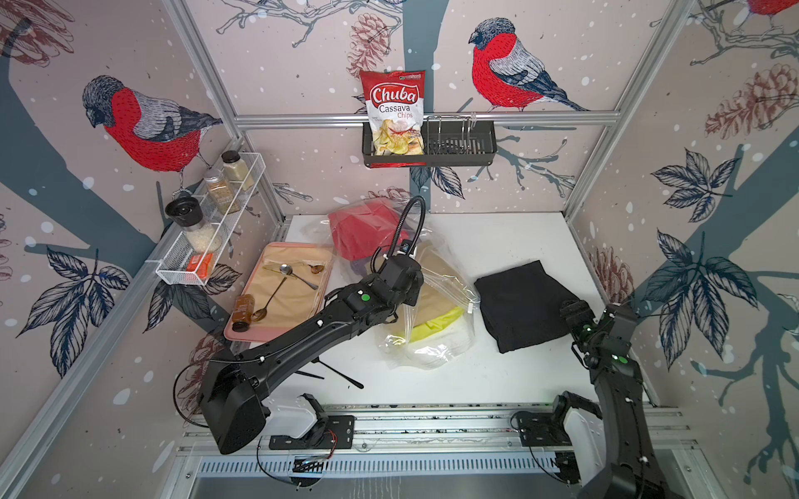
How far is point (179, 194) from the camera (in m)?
0.76
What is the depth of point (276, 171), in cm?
111.4
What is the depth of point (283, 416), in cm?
53.2
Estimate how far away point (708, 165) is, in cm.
68.5
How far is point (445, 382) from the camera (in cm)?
83.8
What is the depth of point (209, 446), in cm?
73.4
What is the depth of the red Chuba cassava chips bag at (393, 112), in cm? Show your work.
Opposite edges: (393, 70), (393, 154)
Real span ≈ 22.7 cm
Span in pixels = 154 - 70 = 84 px
Focal length ≈ 300 px
Depth = focal length × real span / span in pixels = 300 × 22.7 / 84 = 81.1 cm
